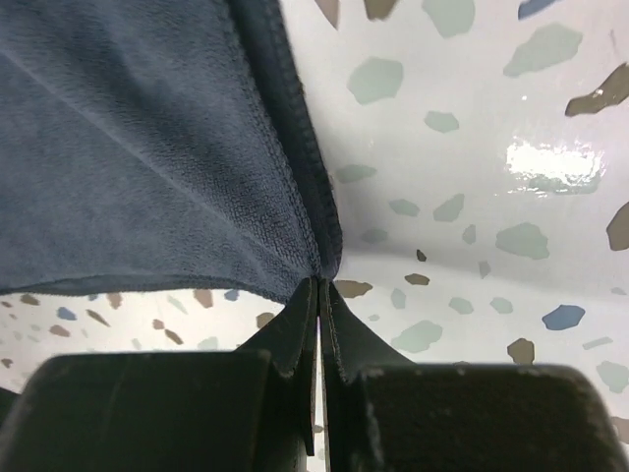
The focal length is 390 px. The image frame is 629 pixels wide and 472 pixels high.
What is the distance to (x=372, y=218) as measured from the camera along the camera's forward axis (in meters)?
0.161

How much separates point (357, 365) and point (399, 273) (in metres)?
0.103

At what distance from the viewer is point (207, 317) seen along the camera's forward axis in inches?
8.89

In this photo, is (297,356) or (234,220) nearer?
(297,356)

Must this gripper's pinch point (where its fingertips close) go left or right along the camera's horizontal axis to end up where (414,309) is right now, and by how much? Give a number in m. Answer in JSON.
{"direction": "right", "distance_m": 0.044}

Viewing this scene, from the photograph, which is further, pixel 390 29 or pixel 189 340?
pixel 189 340

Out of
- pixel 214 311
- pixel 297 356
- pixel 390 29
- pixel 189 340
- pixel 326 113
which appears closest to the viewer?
pixel 297 356

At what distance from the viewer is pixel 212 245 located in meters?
0.192

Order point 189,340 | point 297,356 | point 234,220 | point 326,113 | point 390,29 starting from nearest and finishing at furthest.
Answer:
point 297,356
point 390,29
point 326,113
point 234,220
point 189,340

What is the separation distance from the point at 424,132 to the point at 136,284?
18.4 cm

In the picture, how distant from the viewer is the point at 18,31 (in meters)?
0.155

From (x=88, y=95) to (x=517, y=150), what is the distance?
17.0 centimetres

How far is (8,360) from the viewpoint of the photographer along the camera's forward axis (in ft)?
1.120

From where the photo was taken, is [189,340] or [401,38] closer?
[401,38]

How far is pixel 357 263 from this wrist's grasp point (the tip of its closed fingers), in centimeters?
3.1

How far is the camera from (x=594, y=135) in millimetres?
122

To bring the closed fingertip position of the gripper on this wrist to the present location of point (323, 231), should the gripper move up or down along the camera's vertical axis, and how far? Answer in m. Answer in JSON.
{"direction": "up", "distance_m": 0.022}

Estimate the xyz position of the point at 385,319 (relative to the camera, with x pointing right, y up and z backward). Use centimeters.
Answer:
(3.1, -3.7, -18.6)

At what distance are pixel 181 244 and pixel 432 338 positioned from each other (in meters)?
0.133

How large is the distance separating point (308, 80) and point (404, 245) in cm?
7.5

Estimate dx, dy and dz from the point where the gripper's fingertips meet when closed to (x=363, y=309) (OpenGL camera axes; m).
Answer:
(0.021, -0.015, -0.038)

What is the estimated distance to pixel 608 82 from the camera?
0.114 meters

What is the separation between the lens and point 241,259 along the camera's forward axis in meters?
0.190

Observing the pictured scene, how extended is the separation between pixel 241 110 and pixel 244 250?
66 mm

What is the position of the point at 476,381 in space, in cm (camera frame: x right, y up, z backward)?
(1.3, -1.2, -3.2)

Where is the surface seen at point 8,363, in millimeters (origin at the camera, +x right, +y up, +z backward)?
(-284, -110, -345)

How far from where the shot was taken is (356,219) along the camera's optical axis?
164 millimetres
